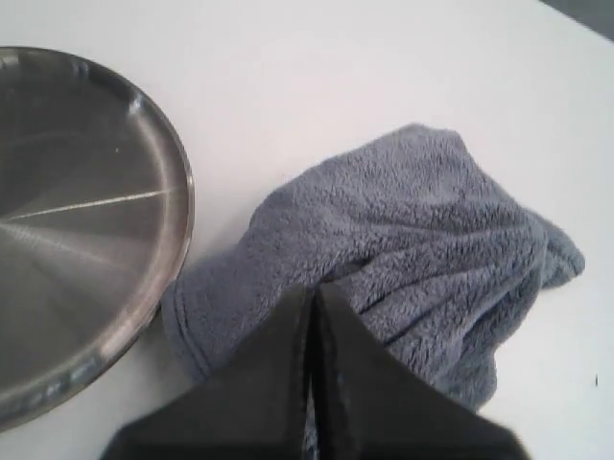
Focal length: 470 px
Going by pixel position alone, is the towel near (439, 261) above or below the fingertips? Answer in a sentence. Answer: In the photo, the towel near (439, 261) is above the fingertips.
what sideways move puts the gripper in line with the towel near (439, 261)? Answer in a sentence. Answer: The left/right displacement of the towel near (439, 261) relative to the tool tip is 5.6 centimeters right.
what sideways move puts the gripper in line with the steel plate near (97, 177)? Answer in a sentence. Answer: The left/right displacement of the steel plate near (97, 177) relative to the tool tip is 14.3 centimeters left.
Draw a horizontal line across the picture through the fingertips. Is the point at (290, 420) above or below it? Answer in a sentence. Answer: The point at (290, 420) appears below the fingertips in the picture.
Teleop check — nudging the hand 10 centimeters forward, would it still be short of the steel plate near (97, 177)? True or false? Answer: true
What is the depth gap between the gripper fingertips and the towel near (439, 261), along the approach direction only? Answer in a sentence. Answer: The approach depth from the fingertips to the towel near (439, 261) is about 8.1 centimeters.
